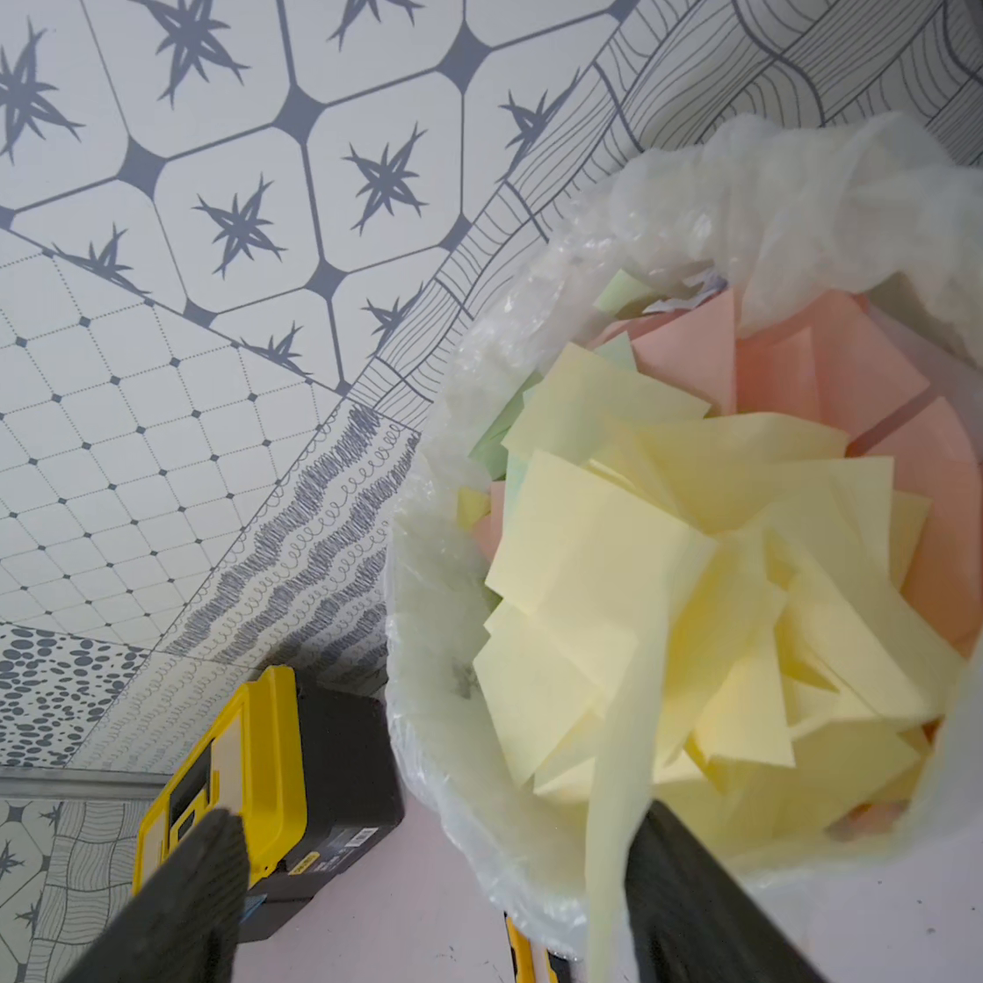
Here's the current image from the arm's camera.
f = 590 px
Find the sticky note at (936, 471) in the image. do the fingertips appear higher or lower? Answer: Lower.
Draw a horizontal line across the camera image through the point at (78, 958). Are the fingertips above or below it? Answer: Above.
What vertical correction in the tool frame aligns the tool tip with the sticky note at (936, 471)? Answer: 2.6 cm up.
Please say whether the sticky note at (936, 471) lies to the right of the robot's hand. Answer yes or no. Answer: yes
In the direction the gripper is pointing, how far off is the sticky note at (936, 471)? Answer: 7.5 cm forward.
